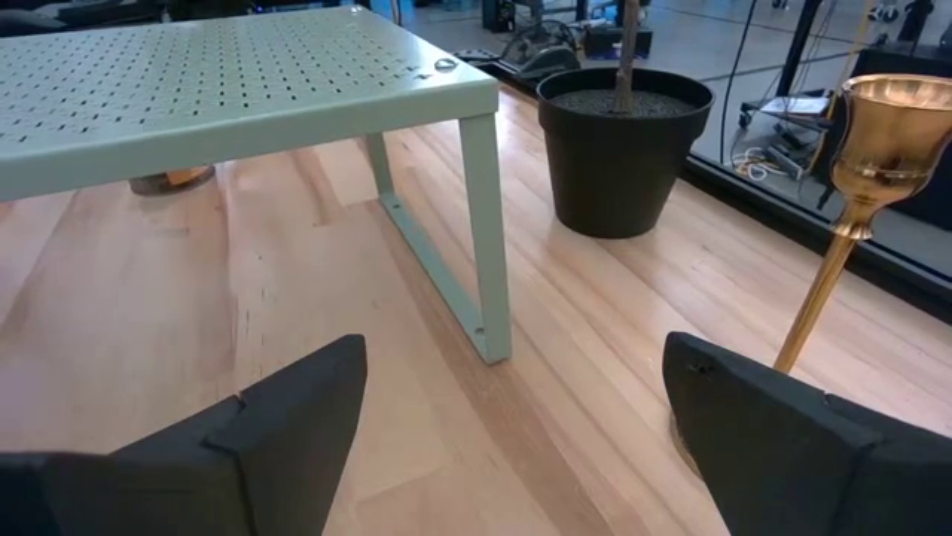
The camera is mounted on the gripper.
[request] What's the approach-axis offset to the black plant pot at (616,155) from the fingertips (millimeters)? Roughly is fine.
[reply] 220 mm
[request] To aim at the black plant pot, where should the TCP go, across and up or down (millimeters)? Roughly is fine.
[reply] 82 mm right, 17 mm up
